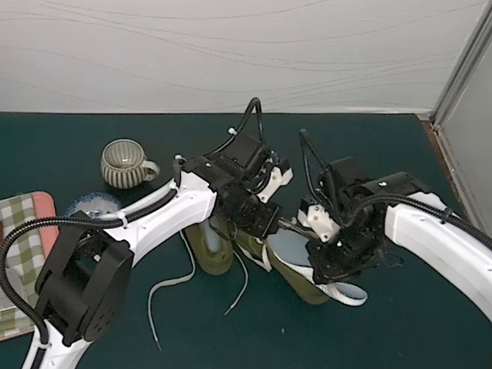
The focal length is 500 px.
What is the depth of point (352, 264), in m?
0.749
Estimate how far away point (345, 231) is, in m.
0.724
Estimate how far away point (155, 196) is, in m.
0.644
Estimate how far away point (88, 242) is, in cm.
59.9
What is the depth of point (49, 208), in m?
1.058
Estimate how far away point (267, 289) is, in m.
0.935
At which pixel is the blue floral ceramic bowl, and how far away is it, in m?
(90, 203), 1.031 m
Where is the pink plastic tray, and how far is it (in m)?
(43, 205), 1.063 m
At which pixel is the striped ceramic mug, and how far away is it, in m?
(124, 162), 1.142 m
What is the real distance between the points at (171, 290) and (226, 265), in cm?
11.5
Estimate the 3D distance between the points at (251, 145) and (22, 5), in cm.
57.9
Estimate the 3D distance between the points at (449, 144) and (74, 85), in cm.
93.5
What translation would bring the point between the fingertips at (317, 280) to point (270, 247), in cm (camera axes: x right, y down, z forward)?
-7.3, -4.9, 4.9
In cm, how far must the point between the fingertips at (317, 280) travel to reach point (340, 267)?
10.5
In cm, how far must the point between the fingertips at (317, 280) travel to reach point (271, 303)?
11.3
